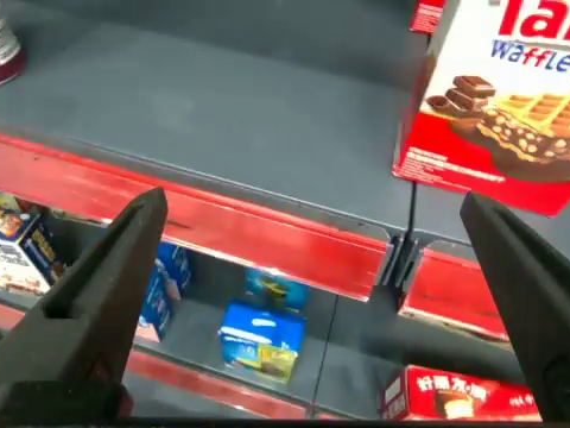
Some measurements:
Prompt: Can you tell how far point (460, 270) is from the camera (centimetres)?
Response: About 20.5 cm from the camera.

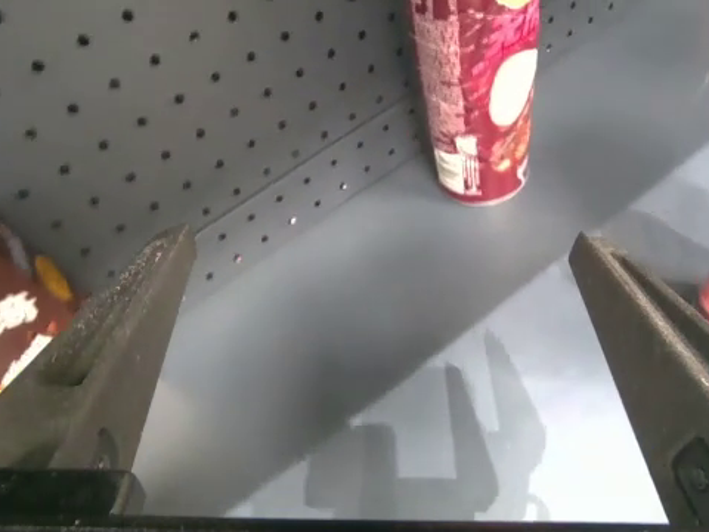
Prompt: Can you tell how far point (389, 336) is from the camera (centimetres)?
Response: About 31.5 cm from the camera.

